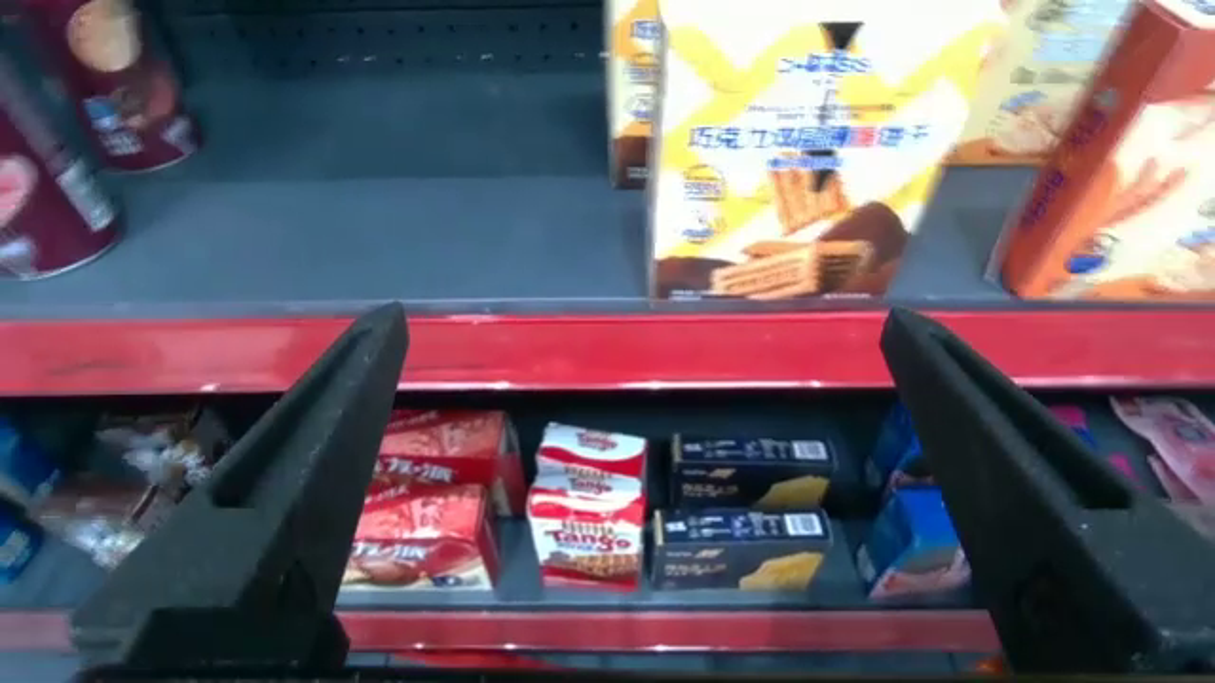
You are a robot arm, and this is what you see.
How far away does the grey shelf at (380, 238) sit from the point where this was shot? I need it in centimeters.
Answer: 36.5
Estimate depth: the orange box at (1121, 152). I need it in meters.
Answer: 0.257
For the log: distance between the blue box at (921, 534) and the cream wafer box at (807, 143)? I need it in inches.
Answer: 16.9
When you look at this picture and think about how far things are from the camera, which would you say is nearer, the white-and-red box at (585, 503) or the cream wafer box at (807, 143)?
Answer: cream wafer box
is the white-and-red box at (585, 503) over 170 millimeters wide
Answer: no
